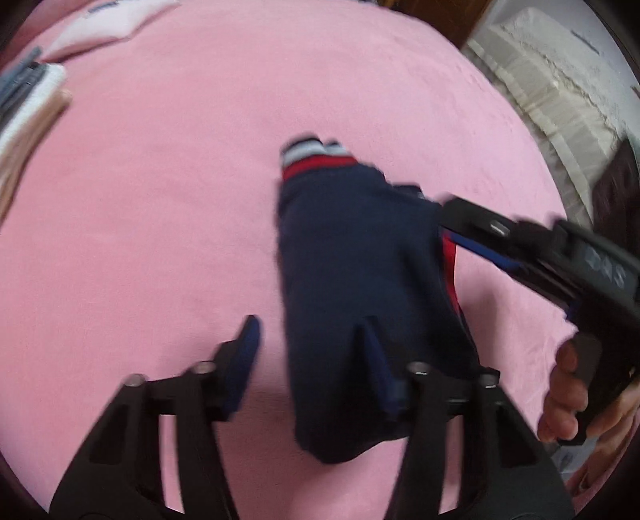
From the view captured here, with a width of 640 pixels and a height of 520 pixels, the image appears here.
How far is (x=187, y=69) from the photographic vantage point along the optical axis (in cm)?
23.6

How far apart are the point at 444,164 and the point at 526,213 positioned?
184mm

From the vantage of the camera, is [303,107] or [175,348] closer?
[175,348]

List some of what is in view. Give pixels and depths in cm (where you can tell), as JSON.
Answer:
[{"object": "folded navy garment", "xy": [360, 280]}, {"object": "pink bedspread", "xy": [160, 200], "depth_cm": 16.8}, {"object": "cream quilt", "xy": [552, 80]}]

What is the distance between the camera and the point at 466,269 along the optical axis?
20.9 centimetres

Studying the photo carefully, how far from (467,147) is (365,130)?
0.587 feet

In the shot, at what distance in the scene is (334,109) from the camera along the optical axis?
247 mm

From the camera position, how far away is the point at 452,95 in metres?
0.363

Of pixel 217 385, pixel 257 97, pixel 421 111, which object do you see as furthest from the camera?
pixel 421 111

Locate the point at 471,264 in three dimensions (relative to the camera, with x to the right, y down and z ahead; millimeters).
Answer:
(154, 5, 213)

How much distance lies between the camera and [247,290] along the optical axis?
0.161 meters

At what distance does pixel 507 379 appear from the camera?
18.0 cm

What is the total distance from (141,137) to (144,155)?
32 millimetres

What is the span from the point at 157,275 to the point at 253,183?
105 millimetres

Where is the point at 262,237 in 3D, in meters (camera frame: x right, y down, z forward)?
(-0.040, -0.016, 0.177)

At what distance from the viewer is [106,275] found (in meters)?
0.138

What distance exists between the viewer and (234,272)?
16.3 centimetres

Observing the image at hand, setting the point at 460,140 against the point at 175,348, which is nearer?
the point at 175,348
